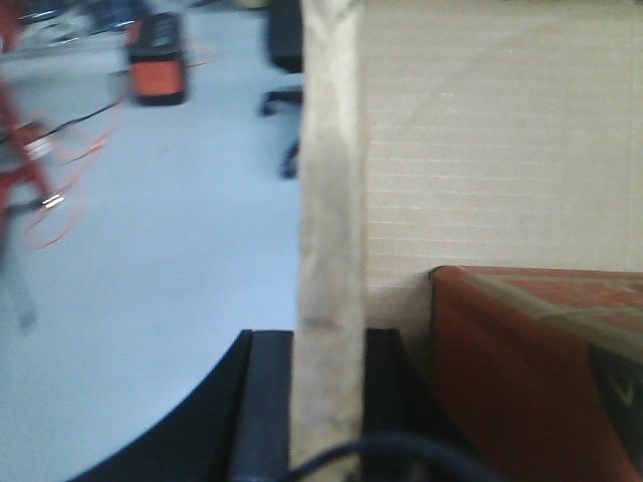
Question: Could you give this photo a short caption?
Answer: Black gripper at a beige panel's edge

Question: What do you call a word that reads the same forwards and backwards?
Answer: A word that reads the same both ways is called a palindrome.

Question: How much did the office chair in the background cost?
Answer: Can't tell its price from the photo

Question: distance between the close cardboard box at (x=333, y=251) and the brown box at (x=522, y=372) in inches?
Answer: About 4.9 inches.

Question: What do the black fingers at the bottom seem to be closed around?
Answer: They seem to be gripping the edge of an upright beige panel that looks like cardboard.

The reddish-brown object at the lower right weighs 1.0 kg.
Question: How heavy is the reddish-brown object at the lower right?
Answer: It weighs 1.0 kg.

Question: depth of the brown box at (x=522, y=372)
Give it in inches.
Answer: About 6.8 inches.

Question: For the spot at (x=539, y=143) and the close cardboard box at (x=333, y=251), how much farther from the camera is the first in inches?
Answer: About 6.9 inches.

